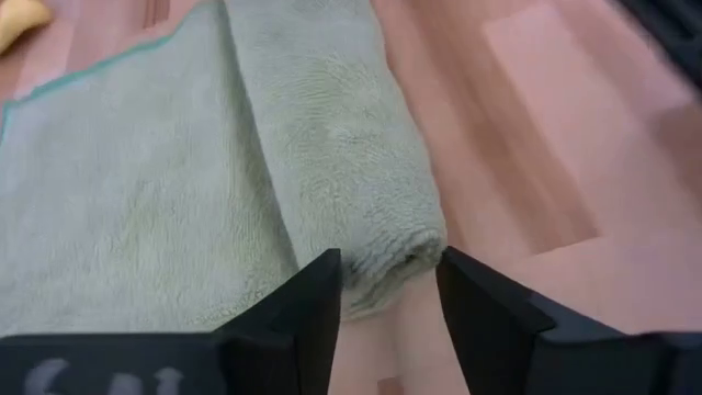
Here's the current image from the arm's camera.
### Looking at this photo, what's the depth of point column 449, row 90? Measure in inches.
Roughly 6.3 in

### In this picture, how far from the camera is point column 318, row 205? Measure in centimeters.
Roughly 13.1 cm

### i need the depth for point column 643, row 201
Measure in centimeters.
Roughly 12.0 cm

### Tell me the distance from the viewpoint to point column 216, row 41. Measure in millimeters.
Roughly 205 mm

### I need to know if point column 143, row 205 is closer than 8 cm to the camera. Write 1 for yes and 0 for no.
0

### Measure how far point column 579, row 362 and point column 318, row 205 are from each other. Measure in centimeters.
Roughly 9.7 cm

